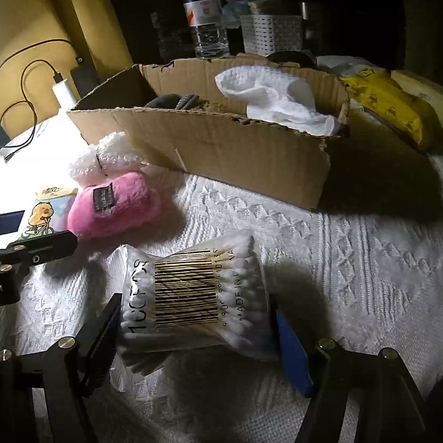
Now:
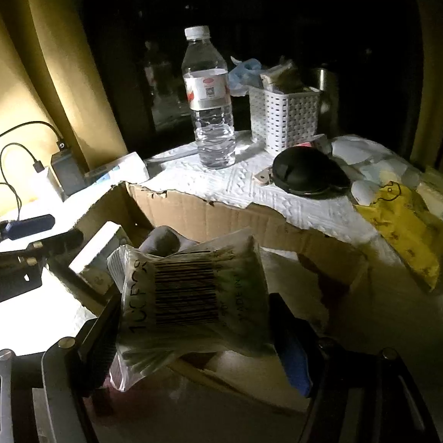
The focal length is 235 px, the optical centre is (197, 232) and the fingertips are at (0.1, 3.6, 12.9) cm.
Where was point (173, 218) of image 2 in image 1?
[179, 84]
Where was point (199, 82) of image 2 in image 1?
[197, 4]
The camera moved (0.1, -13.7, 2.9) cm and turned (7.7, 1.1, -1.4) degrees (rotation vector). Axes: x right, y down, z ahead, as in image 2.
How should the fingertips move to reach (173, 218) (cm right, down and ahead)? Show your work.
Same point in image 1: (179, 84)
Lens distortion: too large to triangulate
Depth ≈ 24.7 cm
Right of the camera = (x - centre x) · depth / focal length = (173 - 197) · 24.7 / 235 = -2.5 cm
Down from the camera = (y - centre y) · depth / focal length = (218 - 232) · 24.7 / 235 = -1.5 cm
From the fingertips = (right, down, depth) - fingertips = (-2.5, -1.5, 24.7) - (0.1, 3.6, 12.9) = (-2.6, -5.1, 11.8) cm
Between the fingers? no
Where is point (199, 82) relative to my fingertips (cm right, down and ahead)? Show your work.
Same point in image 1: (197, 4)
Lens distortion: too large to triangulate
Depth ≈ 26.3 cm
Right of the camera ≈ 0.3 cm
Down from the camera ≈ -19.8 cm
From the fingertips = (right, down, depth) - fingertips = (0.3, -19.8, 26.3) - (0.1, 3.6, 12.9) = (0.2, -23.4, 13.4) cm
Between the fingers? no
